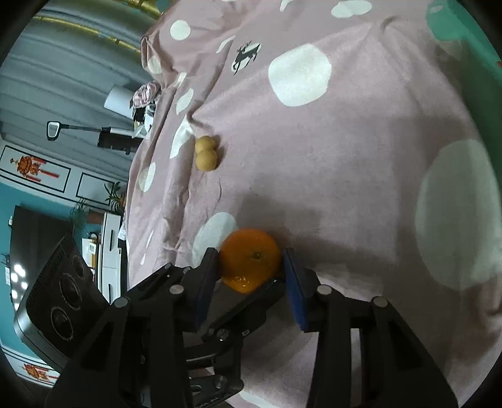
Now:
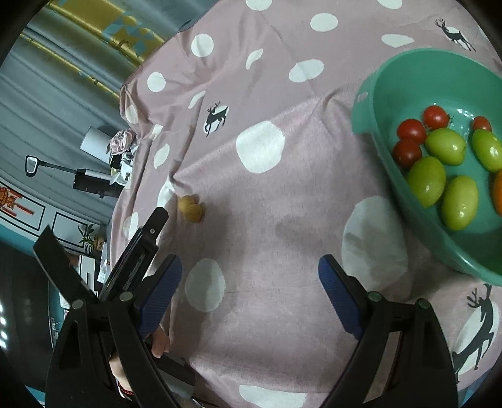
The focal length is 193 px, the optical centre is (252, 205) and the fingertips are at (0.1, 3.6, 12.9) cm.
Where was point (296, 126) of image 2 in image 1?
[347, 52]
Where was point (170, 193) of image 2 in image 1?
[187, 135]
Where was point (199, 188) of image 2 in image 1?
[222, 128]
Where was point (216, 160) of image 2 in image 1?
[243, 92]
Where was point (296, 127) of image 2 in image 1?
[347, 53]
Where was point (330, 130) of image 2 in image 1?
[393, 55]
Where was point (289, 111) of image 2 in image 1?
[336, 34]
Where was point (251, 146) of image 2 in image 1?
[287, 74]
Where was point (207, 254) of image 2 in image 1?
[223, 207]
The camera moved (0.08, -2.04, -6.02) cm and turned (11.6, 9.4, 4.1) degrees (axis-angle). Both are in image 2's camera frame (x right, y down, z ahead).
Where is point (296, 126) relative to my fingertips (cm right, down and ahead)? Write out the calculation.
Same point in image 1: (347, 52)
Lens distortion: too large to triangulate
Depth by eye ≈ 20.9 cm
Right of the camera ≈ 5.3 cm
Down from the camera ≈ -9.2 cm
From the fingertips = (right, down, depth) - fingertips = (5.3, -9.2, 20.9) - (0.1, 3.6, 12.9) = (5.2, -12.8, 8.0) cm
Is that point where the fingertips would close? no
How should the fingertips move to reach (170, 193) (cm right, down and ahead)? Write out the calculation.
Same point in image 1: (187, 135)
Lens distortion: small
Corrected for the turn = (187, 135) rotated by (-11.6, -9.4, -4.1) degrees = (150, 179)
Disparity in x = 150 - 170 = -20 px
Pixels from centre = 150 - 252 = -102 px
Depth = (focal length × move right - pixels from centre × move ahead) / disparity = (193 × 0.08 - (-102) × (-6.02)) / (-20) = (15.44 - 614.04) / (-20) = -598.6 / (-20) = 29.9 cm
Right of the camera ≈ -13.5 cm
Down from the camera ≈ -1.9 cm
From the fingertips = (right, down, depth) - fingertips = (-13.5, -1.9, 29.9) - (0.1, 3.6, 12.9) = (-13.6, -5.5, 17.0) cm
Is that point where the fingertips would close? no
